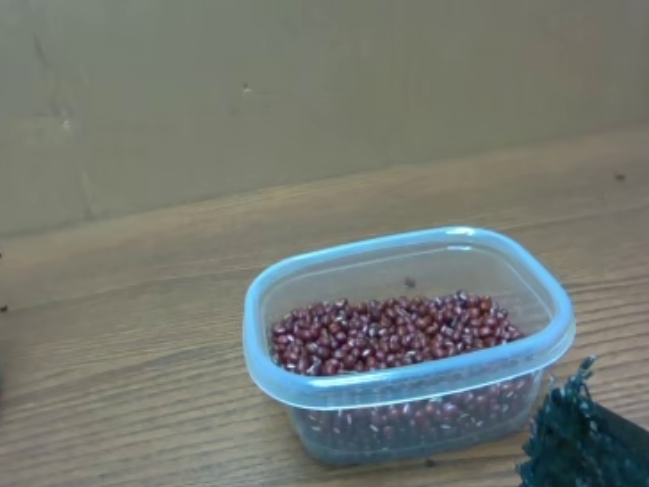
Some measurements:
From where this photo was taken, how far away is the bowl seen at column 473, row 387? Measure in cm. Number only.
24.7

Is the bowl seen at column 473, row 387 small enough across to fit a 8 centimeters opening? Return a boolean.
False

